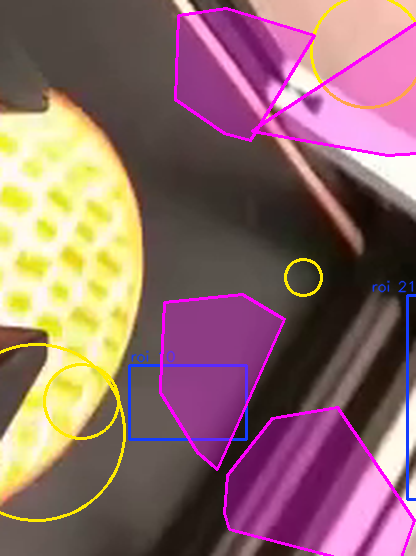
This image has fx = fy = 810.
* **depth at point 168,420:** 38.2 cm
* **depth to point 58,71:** 27.7 cm
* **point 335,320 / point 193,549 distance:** 12.8 cm
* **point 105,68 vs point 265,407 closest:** point 105,68
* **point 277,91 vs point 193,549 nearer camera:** point 277,91
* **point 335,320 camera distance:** 42.5 cm
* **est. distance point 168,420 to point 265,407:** 6.0 cm
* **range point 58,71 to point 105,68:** 2.1 cm
